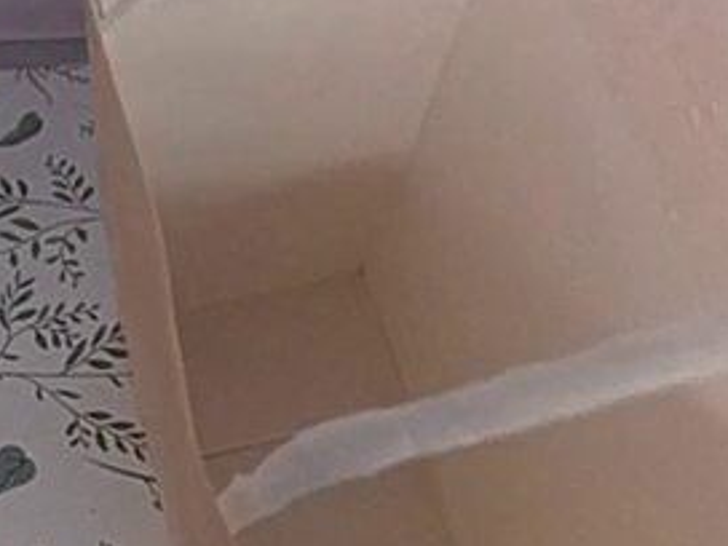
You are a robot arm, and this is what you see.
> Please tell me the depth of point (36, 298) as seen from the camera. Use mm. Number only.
378
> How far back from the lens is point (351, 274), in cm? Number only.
38.2
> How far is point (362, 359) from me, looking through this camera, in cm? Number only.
37.1
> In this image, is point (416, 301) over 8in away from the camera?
Yes.
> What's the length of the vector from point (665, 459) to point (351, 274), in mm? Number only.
193
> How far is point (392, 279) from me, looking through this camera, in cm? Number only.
35.6
